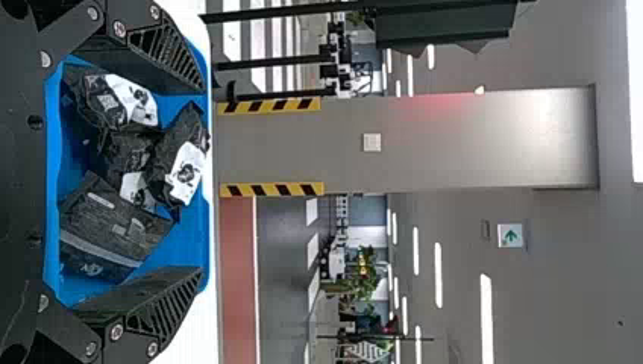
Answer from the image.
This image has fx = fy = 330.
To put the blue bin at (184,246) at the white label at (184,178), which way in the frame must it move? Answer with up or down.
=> up
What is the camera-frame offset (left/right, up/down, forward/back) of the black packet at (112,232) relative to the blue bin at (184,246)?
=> left: 0.5 in, then up: 1.5 in, then back: 5.2 in
